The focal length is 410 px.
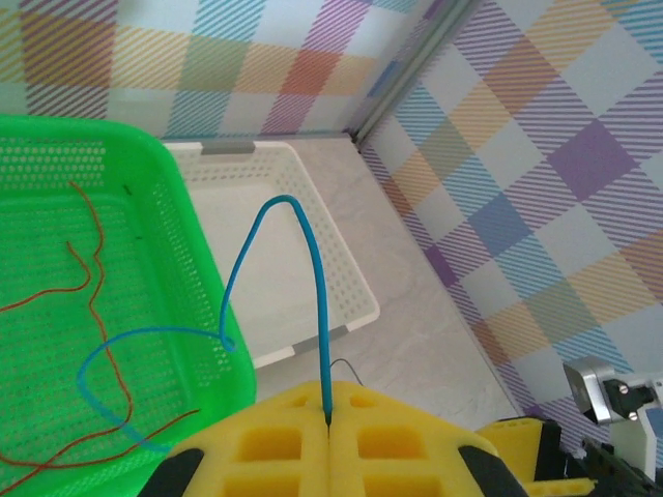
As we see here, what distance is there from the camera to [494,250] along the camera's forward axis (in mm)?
739

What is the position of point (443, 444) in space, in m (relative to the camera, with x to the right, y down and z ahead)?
(0.019, 0.031, 0.064)

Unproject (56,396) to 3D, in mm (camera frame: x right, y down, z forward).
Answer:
(-255, 139, 382)

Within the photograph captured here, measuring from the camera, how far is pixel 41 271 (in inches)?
16.95

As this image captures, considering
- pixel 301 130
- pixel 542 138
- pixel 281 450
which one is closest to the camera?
pixel 281 450

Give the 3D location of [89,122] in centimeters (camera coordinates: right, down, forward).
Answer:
(-25.9, -14.0, 44.3)

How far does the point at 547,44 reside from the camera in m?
0.609

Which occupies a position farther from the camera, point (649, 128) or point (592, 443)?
point (649, 128)

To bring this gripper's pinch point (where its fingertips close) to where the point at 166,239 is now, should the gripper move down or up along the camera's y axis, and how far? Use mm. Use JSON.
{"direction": "up", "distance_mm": 47}

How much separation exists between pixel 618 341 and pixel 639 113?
1.096ft

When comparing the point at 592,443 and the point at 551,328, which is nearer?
the point at 592,443

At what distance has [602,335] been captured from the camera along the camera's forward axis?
0.633m

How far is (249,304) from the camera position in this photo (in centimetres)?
53.3

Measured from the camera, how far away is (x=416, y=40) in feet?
2.382

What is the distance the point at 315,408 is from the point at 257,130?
0.711 m

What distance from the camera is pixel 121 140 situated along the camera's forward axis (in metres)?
0.464

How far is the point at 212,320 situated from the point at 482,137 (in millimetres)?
562

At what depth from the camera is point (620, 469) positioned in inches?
10.75

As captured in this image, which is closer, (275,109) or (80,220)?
(80,220)

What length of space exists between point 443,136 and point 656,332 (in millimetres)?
460

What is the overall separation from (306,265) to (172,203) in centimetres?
22.5

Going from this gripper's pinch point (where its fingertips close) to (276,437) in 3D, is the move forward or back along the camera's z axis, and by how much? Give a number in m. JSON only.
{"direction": "back", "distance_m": 0.021}

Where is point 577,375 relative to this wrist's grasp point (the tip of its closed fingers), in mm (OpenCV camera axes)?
(189, 59, 211)

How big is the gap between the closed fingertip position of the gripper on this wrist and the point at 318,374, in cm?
46.0

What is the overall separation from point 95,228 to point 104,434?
0.767ft

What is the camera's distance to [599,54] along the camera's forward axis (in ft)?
1.852

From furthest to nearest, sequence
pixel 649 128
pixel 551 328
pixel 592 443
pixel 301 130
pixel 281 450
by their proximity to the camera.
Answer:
pixel 301 130, pixel 551 328, pixel 649 128, pixel 592 443, pixel 281 450
